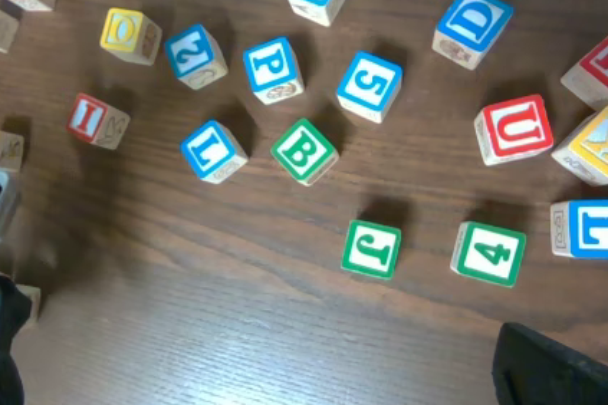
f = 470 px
- Would the left arm have the shorter reach to the yellow block at (x=122, y=20), if arms stood at the photo's left and right edges?
- Yes.
- Suppose a tracker confused the two and placed the yellow block at (x=122, y=20) at the blue-framed cube at (x=477, y=16)'s location. In the image, is its error toward the left or right?
- Right.
- Say someone nudges the blue-framed cube at (x=477, y=16) straight toward the middle of the picture. Would it slide right or left?
- Left.
